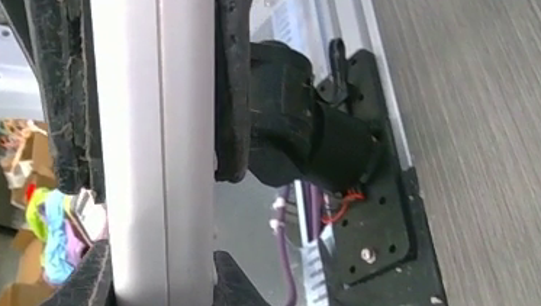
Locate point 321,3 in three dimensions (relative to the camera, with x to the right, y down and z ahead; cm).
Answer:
(4.8, -15.0, 65.3)

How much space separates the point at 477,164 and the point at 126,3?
0.392 meters

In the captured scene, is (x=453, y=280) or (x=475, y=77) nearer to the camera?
(x=453, y=280)

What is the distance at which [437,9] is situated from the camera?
516mm

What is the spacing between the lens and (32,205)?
3075 mm

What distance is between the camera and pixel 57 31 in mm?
94

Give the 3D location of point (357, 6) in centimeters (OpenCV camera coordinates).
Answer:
(7.7, -13.4, 60.1)

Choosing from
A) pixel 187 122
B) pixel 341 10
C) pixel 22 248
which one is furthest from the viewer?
pixel 22 248

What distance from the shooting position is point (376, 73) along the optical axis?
1.785 feet

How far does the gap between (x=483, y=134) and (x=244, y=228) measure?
0.272m

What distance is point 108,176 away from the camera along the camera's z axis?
3.55 inches

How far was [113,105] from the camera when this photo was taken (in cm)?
8.4

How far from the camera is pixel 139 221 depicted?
0.298 ft

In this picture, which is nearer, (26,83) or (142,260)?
(142,260)

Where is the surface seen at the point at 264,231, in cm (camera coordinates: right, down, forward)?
(-0.8, 7.6, 60.8)

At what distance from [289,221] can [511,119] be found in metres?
0.220

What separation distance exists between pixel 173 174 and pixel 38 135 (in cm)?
354.7

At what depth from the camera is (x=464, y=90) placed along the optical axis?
46.8cm

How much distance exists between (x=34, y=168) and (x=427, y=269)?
335.3 cm

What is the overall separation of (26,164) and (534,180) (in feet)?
11.536

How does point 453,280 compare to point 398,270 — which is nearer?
point 453,280

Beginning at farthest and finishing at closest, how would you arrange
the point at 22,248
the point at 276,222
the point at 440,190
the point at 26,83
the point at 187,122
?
1. the point at 22,248
2. the point at 276,222
3. the point at 440,190
4. the point at 26,83
5. the point at 187,122

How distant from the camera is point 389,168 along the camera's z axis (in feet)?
1.607
